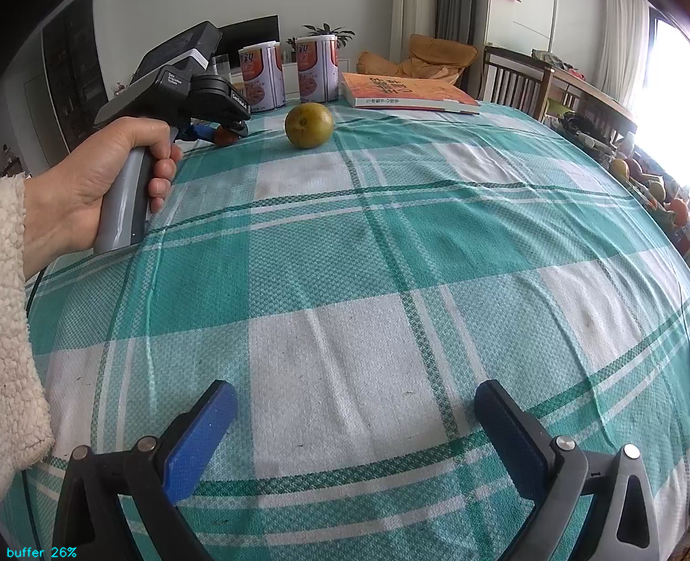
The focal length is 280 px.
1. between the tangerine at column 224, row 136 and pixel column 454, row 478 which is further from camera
the tangerine at column 224, row 136
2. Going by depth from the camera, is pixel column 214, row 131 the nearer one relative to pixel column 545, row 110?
yes
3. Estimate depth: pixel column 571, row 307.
12.9 cm
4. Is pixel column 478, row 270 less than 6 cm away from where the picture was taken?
no
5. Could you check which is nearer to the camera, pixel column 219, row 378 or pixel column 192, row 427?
pixel column 192, row 427
